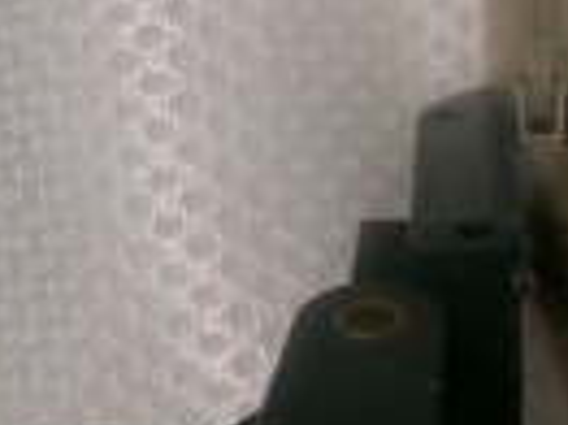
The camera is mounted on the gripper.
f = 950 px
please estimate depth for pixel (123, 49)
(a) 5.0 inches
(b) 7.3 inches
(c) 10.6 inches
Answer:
(a) 5.0 inches
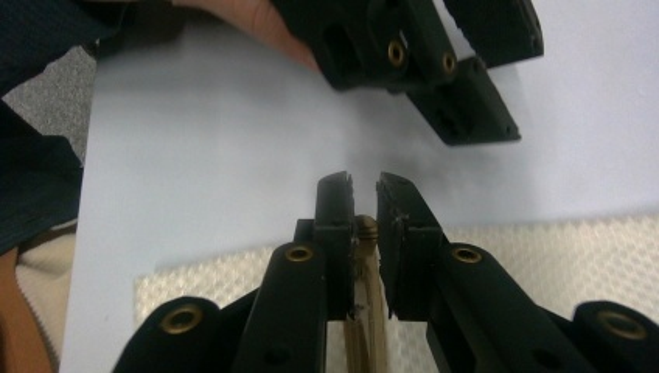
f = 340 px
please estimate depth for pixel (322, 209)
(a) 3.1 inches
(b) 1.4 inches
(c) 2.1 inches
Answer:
(a) 3.1 inches
